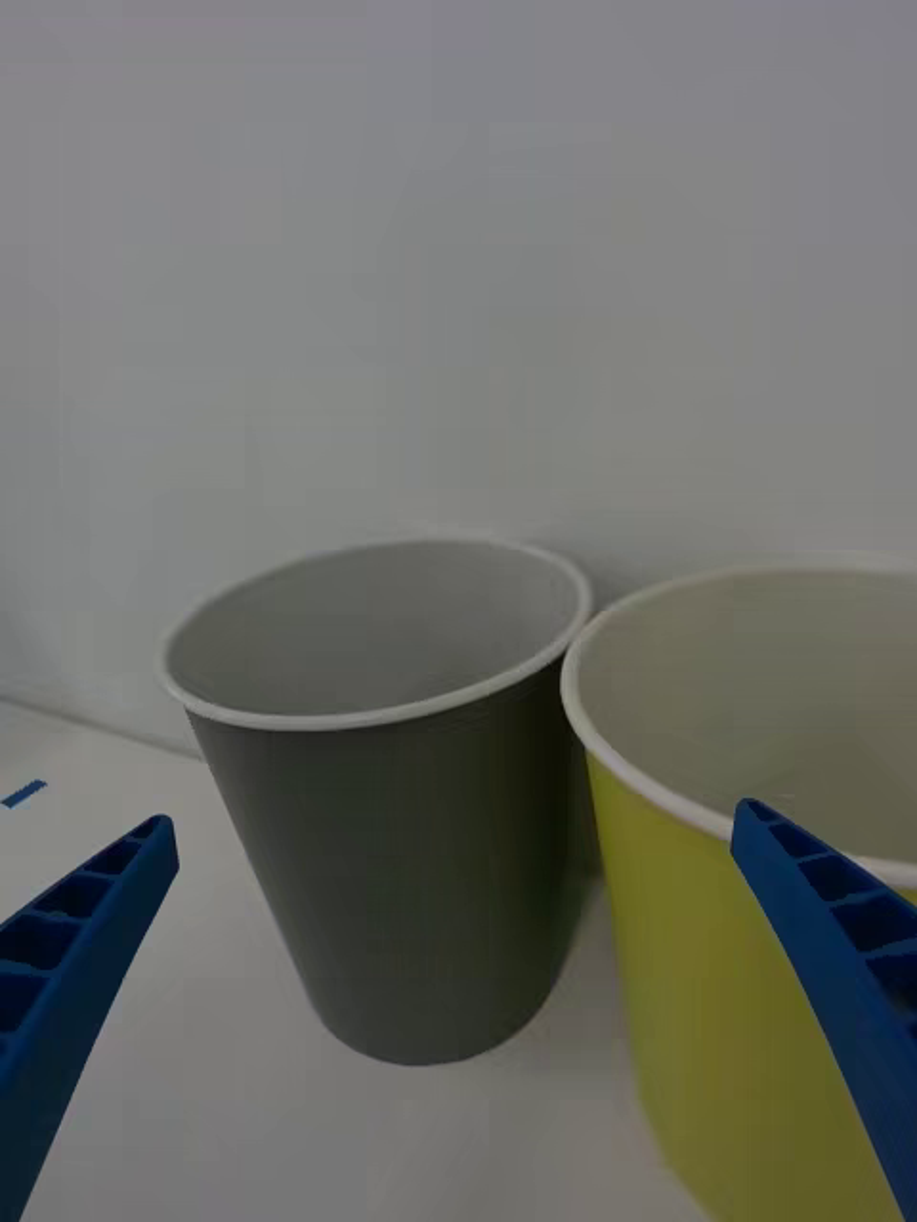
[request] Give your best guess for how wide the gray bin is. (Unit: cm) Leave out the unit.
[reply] 17.0
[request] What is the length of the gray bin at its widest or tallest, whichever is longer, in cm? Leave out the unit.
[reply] 26.4
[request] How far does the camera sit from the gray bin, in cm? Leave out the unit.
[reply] 28.6
